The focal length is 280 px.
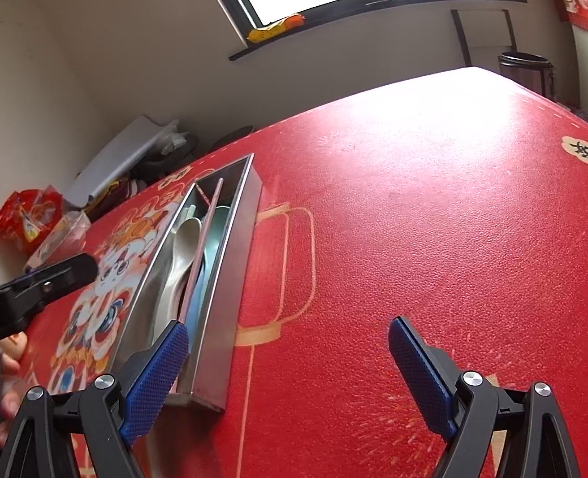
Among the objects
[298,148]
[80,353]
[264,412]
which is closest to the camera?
[264,412]

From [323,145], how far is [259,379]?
30.0cm

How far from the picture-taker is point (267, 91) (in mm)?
1105

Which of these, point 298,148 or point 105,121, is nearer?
point 298,148

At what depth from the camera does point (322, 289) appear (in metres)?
0.186

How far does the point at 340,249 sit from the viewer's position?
207mm

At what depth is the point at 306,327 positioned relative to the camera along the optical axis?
0.169 meters

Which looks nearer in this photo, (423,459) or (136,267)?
(423,459)

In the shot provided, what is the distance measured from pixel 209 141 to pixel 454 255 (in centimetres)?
131.3

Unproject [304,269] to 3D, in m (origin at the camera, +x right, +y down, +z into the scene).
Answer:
(0.008, 0.023, 0.207)

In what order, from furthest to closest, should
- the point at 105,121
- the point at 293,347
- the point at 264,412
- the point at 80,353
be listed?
the point at 105,121
the point at 80,353
the point at 293,347
the point at 264,412

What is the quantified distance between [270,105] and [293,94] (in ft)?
0.383

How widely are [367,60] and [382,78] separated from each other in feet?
0.346

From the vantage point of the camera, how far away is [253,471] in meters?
0.108

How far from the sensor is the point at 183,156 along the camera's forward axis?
3.538 feet

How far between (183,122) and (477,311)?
1.386 meters

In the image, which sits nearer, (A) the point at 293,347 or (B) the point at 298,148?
(A) the point at 293,347

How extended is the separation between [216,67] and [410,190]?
1.173 metres

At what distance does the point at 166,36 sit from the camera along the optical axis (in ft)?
2.990

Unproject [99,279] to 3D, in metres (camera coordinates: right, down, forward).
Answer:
(-0.325, 0.064, 0.376)

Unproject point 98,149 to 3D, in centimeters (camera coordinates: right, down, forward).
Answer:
(-96.8, -46.2, 108.3)

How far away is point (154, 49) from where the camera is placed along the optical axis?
0.941 m

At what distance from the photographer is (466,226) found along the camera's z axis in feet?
0.555
